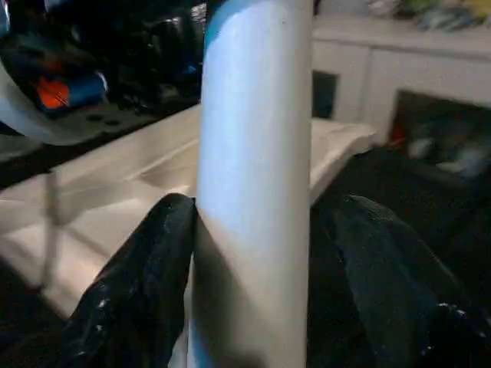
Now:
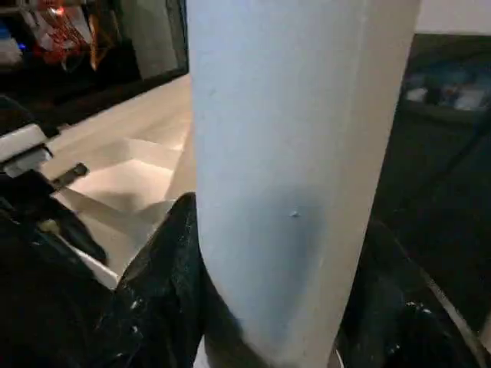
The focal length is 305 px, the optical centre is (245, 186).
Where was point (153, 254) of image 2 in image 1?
on the gripper
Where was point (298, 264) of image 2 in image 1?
out of view
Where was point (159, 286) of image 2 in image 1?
on the gripper
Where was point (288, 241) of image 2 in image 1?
out of view
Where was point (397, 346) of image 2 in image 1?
on the gripper
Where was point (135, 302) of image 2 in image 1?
on the gripper
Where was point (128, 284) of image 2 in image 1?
on the gripper
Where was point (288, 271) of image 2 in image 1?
out of view
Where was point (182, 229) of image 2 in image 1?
on the gripper
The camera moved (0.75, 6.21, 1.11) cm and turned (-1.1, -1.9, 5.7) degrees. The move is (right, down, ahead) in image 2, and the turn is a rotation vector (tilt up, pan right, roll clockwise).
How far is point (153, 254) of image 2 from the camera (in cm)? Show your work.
In image 1: it moves with the camera, so can't triangulate
Depth ≈ 7.2 cm
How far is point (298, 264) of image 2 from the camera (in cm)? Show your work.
In image 1: out of view, so can't triangulate
Depth ≈ 6.8 cm
